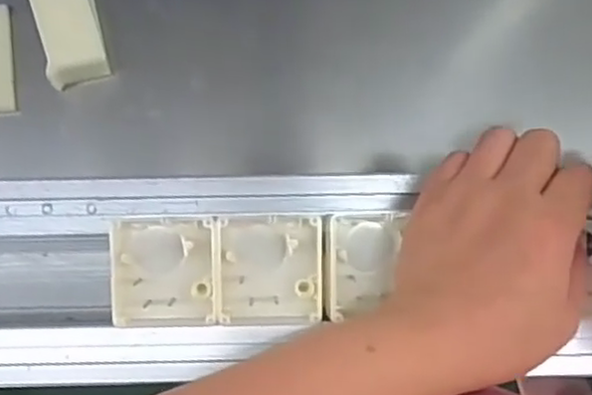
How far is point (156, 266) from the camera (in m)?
0.326
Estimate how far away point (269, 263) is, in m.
0.328
